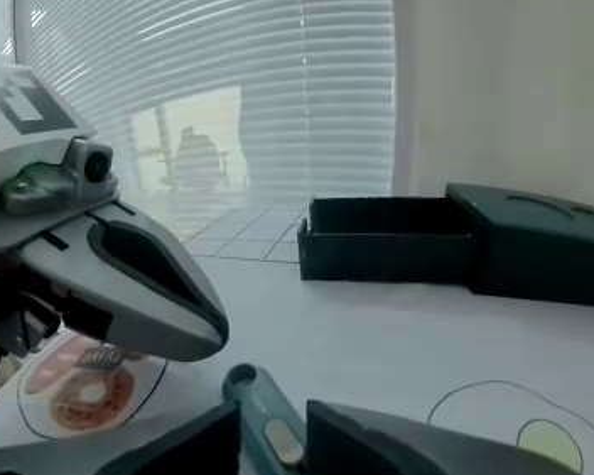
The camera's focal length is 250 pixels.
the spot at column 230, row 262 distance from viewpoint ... 27.9cm
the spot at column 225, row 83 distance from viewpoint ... 44.9cm
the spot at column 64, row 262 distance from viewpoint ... 8.2cm
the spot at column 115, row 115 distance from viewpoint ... 52.9cm
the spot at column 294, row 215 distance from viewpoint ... 41.3cm
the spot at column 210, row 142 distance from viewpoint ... 50.0cm
